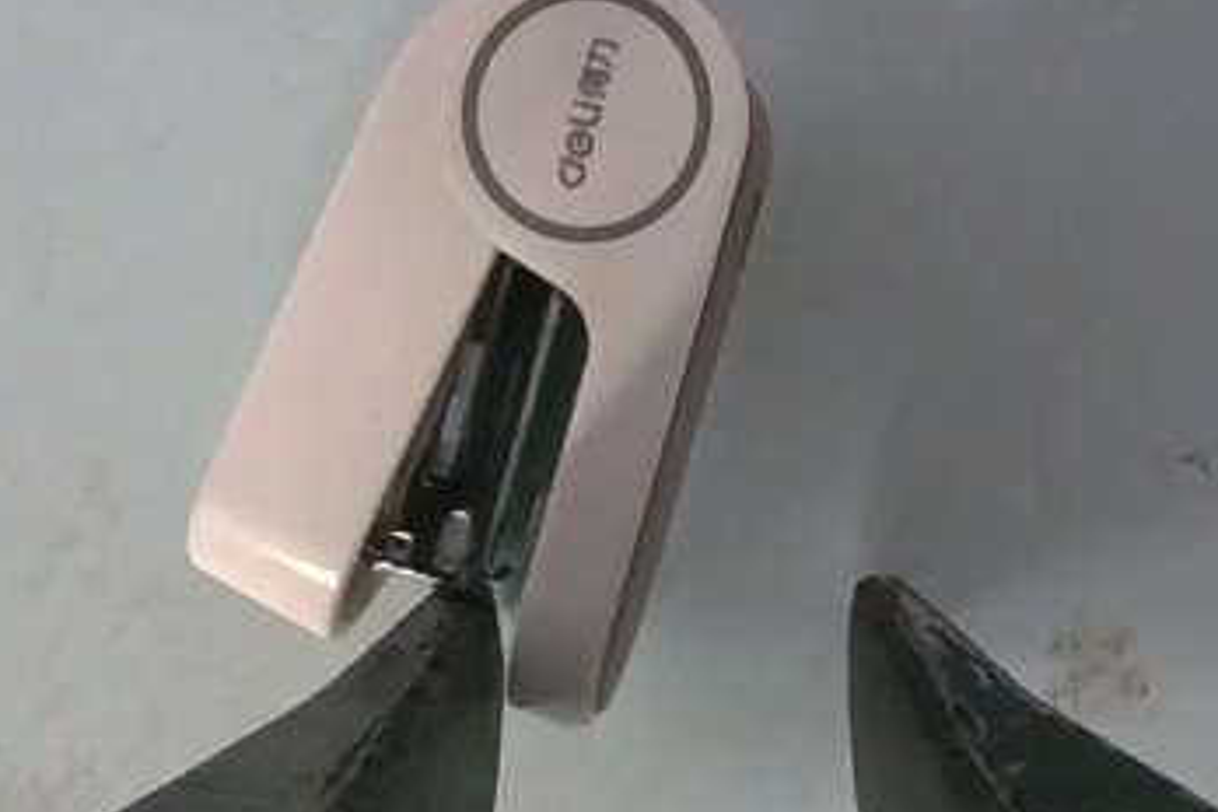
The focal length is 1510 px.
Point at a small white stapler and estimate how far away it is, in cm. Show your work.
Pixel: (470, 404)
Edge pixels: (311, 240), (705, 383)
Span in pixels = √((705 - 311)² + (383 - 240)²) = 419 px
Real span ≈ 3.6 cm
Depth = focal length × real span / span in pixels = 1510 × 3.6 / 419 = 13.0 cm
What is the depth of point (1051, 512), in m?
0.149
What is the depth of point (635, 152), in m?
0.123
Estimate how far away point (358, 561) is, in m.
0.131
